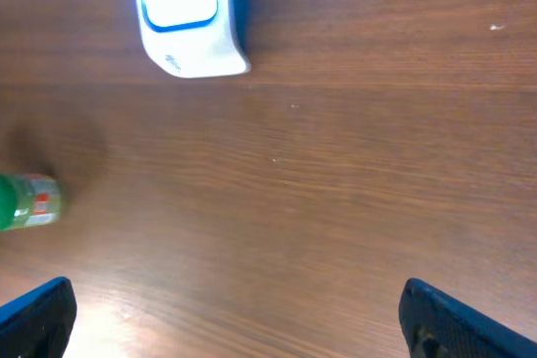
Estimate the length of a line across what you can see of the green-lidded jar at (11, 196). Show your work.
Physical size ≈ 6.2 cm
Endpoints: (11, 175), (11, 229)
Size in pixels = 229 − 175 = 54 px
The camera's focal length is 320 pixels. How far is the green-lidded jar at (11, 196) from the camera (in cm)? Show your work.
Distance = focal length × physical size ÷ size in pixels = 320 × 6.2 ÷ 54 = 36.7 cm
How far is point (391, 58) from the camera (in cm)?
27.7
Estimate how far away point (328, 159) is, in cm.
29.7
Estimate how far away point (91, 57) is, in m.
0.413
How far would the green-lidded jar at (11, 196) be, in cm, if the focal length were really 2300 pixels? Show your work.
Distance = focal length × physical size ÷ size in pixels = 2300 × 6.2 ÷ 54 = 264.1 cm
